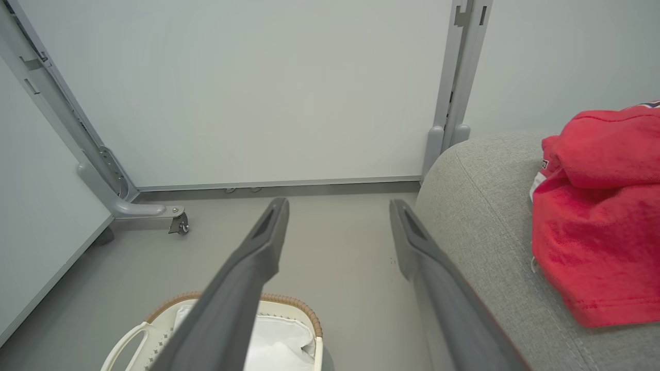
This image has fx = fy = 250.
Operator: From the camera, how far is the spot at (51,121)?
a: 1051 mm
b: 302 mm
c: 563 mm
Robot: c
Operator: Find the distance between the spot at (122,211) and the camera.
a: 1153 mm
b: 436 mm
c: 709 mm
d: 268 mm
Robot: c
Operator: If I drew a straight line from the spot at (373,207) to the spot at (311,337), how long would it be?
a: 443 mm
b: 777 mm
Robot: a
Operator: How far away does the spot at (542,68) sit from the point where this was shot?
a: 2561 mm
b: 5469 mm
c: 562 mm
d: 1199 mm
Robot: c
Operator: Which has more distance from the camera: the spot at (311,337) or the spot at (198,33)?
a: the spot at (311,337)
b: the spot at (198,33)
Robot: b
